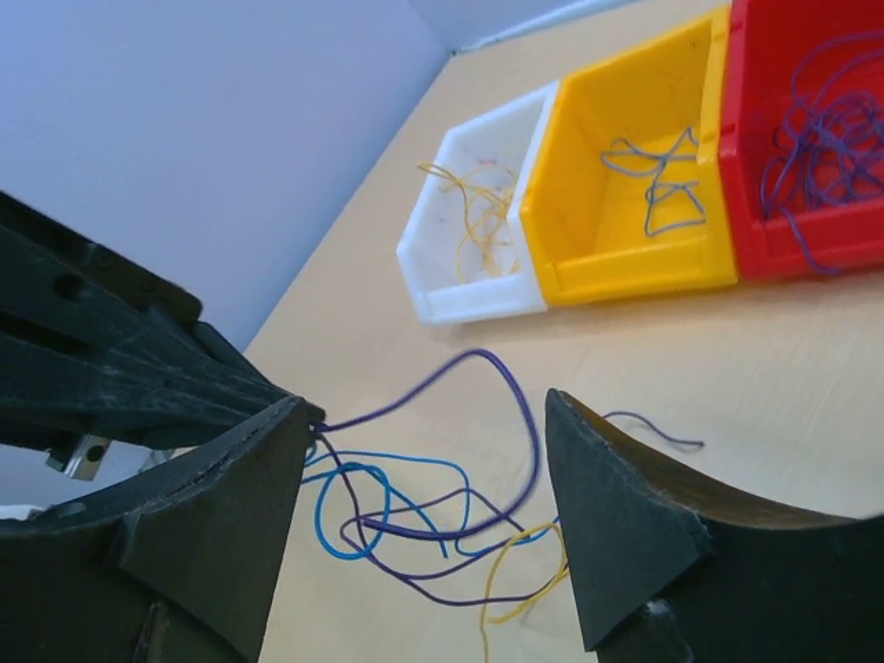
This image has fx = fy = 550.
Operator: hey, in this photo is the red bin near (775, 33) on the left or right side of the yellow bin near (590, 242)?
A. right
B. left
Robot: A
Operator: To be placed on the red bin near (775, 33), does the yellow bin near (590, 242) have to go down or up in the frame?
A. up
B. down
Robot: A
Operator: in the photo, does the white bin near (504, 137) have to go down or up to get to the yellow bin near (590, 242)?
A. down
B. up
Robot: A
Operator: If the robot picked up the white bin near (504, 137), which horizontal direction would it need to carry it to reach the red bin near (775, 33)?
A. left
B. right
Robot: B
